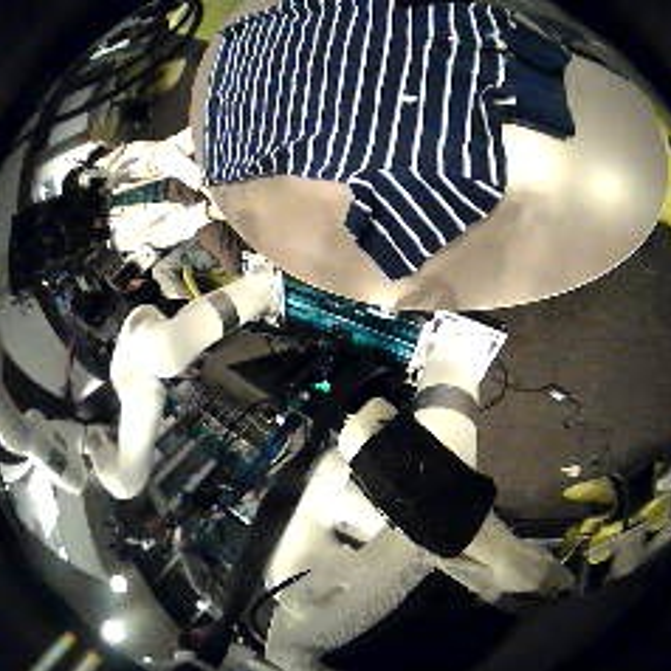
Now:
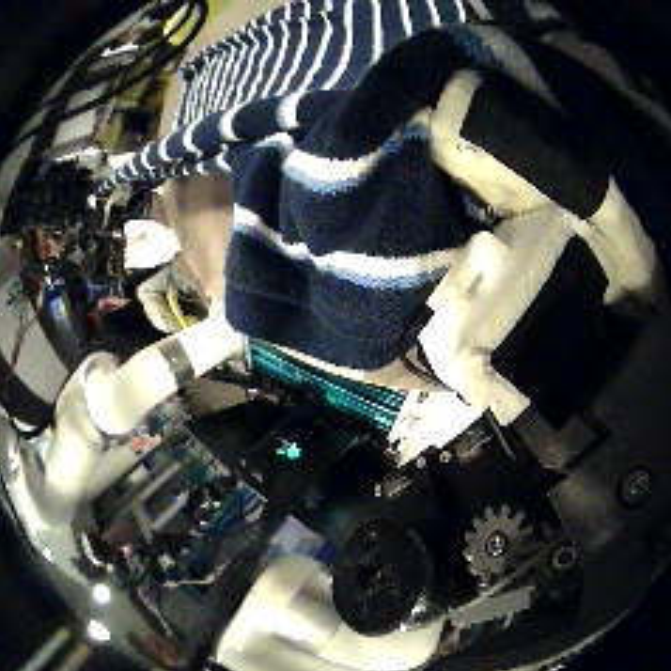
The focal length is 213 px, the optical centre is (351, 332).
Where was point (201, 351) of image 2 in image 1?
[245, 301]
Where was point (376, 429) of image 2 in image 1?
[396, 362]
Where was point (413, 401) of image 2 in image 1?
[428, 332]
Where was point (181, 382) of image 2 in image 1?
[228, 329]
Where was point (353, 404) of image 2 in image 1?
[377, 341]
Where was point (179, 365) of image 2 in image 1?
[226, 312]
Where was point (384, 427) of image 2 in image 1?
[404, 359]
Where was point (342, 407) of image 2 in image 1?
[368, 344]
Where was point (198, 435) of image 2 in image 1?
[243, 374]
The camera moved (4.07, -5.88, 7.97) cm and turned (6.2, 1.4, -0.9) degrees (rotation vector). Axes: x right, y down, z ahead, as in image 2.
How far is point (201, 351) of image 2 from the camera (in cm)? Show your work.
Same point in image 1: (245, 301)
Lens distortion: too large to triangulate
Estimated depth ≈ 34.4 cm
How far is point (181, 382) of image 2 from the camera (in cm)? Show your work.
Same point in image 1: (228, 329)
Lens distortion: too large to triangulate
Estimated depth ≈ 31.2 cm
